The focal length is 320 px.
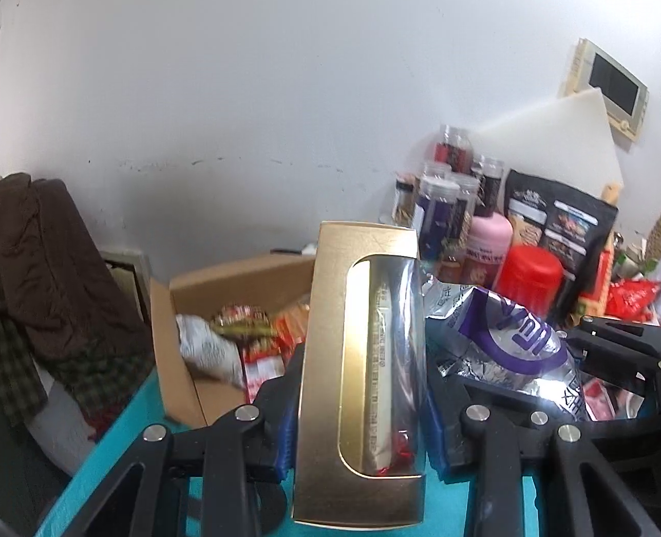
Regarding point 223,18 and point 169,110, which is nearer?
point 223,18

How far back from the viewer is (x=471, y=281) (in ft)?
1.745

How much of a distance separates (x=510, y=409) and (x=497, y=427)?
41 millimetres

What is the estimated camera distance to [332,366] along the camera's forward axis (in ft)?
0.287

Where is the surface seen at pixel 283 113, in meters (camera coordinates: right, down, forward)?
(-0.102, -0.316, 0.587)

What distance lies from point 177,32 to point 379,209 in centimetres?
64.9

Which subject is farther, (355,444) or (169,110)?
(169,110)

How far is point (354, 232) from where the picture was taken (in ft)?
0.364

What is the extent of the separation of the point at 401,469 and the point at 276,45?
0.687 m

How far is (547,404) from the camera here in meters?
0.092

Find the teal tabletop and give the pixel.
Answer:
(104,463)

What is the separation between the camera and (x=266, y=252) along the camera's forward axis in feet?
2.456

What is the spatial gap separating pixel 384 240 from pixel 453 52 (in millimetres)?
579

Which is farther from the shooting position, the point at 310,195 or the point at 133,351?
the point at 133,351

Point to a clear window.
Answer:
(360, 375)

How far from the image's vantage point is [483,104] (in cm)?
50.2

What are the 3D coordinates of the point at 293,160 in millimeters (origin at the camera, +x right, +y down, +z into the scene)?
(-80, -225, 633)

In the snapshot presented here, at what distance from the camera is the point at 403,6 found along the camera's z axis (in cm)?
43.8

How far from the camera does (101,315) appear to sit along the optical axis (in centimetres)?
68.8
